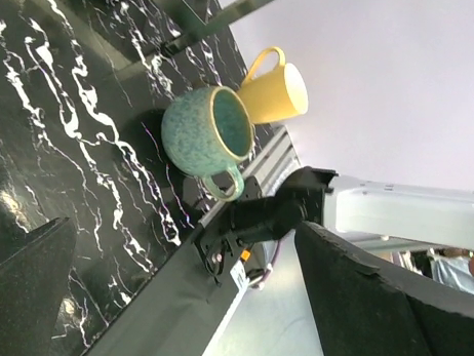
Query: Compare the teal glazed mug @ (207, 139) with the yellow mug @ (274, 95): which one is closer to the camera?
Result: The teal glazed mug.
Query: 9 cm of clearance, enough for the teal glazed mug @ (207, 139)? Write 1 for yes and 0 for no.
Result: 0
